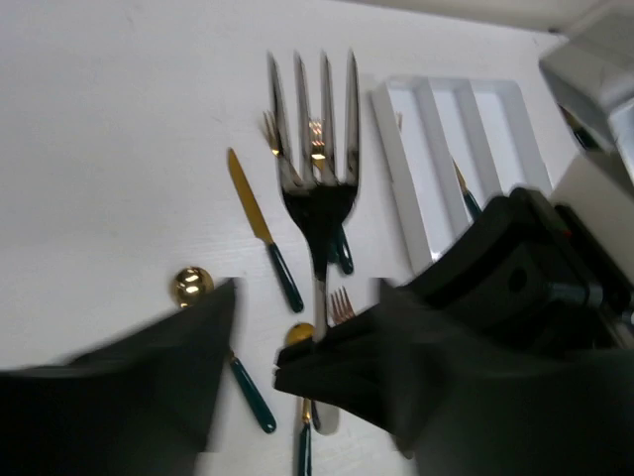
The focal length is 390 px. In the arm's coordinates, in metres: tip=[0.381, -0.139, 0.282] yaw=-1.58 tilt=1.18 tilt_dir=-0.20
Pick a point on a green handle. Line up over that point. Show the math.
Green handle: pixel (291, 292)
Going straight down, the gripper lands at: (206, 321)
Error right in the picture ≈ 0.087 m
Error up in the picture ≈ 0.032 m
Picture right, in the arm's axes = (cos(yaw), sin(yaw)) = (cos(-1.58), sin(-1.58)) = (-0.009, -1.000)
Picture up, in the arm's axes = (-sin(yaw), cos(yaw)) = (1.000, -0.009)
Move = error right × picture right + error up × picture up = 0.087 × (-0.009, -1.000) + 0.032 × (1.000, -0.009) = (0.031, -0.087) m
Goal = tip + move = (0.381, -0.139) + (0.031, -0.087) = (0.412, -0.226) m
Length of the move = √(0.031² + (-0.087)²) = 0.092 m
Lined up to begin with (within 0.02 m)? 0.092 ≥ 0.02, so no
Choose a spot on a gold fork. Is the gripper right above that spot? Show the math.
Gold fork: pixel (340, 301)
Going straight down, the gripper lands at: (206, 321)
Error right in the picture ≈ 0.149 m
Error up in the picture ≈ 0.023 m
Picture right, in the arm's axes = (cos(yaw), sin(yaw)) = (cos(-1.58), sin(-1.58)) = (-0.009, -1.000)
Picture up, in the arm's axes = (-sin(yaw), cos(yaw)) = (1.000, -0.009)
Move = error right × picture right + error up × picture up = 0.149 × (-0.009, -1.000) + 0.023 × (1.000, -0.009) = (0.022, -0.149) m
Goal = tip + move = (0.381, -0.139) + (0.022, -0.149) = (0.403, -0.288) m
Length of the move = √(0.022² + (-0.149)²) = 0.151 m
Lined up (within 0.02 m)? 0.151 ≥ 0.02, so no
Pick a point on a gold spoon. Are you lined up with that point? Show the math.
Gold spoon: pixel (192, 282)
Going straight down, the gripper lands at: (206, 321)
Error right in the picture ≈ -0.017 m
Error up in the picture ≈ 0.037 m
Picture right, in the arm's axes = (cos(yaw), sin(yaw)) = (cos(-1.58), sin(-1.58)) = (-0.009, -1.000)
Picture up, in the arm's axes = (-sin(yaw), cos(yaw)) = (1.000, -0.009)
Move = error right × picture right + error up × picture up = -0.017 × (-0.009, -1.000) + 0.037 × (1.000, -0.009) = (0.037, 0.017) m
Goal = tip + move = (0.381, -0.139) + (0.037, 0.017) = (0.418, -0.122) m
Length of the move = √(0.037² + 0.017²) = 0.041 m
Lined up (within 0.02 m)? 0.041 ≥ 0.02, so no
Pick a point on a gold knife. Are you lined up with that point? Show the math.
Gold knife: pixel (252, 208)
Going straight down, the gripper lands at: (206, 321)
Error right in the picture ≈ 0.041 m
Error up in the picture ≈ 0.121 m
Picture right, in the arm's axes = (cos(yaw), sin(yaw)) = (cos(-1.58), sin(-1.58)) = (-0.009, -1.000)
Picture up, in the arm's axes = (-sin(yaw), cos(yaw)) = (1.000, -0.009)
Move = error right × picture right + error up × picture up = 0.041 × (-0.009, -1.000) + 0.121 × (1.000, -0.009) = (0.121, -0.042) m
Goal = tip + move = (0.381, -0.139) + (0.121, -0.042) = (0.502, -0.181) m
Length of the move = √(0.121² + (-0.042)²) = 0.128 m
Lined up (within 0.02 m)? 0.128 ≥ 0.02, so no
